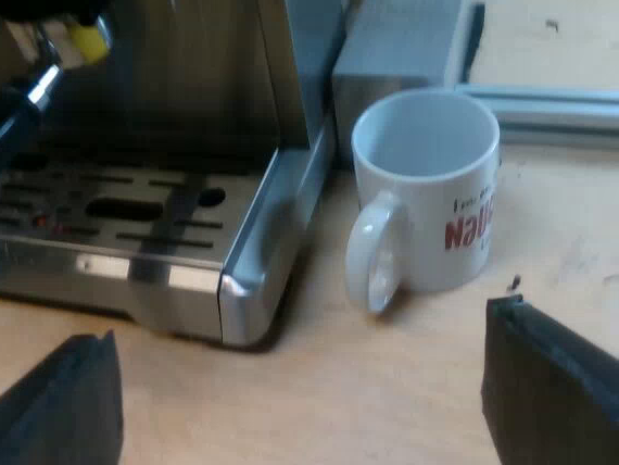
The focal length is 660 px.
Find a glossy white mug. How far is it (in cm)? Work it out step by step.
Location: (425, 143)
Edges: (418, 292), (428, 89)
Size in the image = √((428 − 418)² + (292 − 89)²) = 203 px
True size ≈ 12.4 cm
Depth = focal length × true size / size in the image = 660 × 12.4 / 203 = 40.3 cm
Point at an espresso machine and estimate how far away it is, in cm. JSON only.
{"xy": [135, 87], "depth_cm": 46.2}
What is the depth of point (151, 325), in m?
0.41
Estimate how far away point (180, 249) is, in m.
0.40
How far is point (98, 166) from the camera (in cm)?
46.9
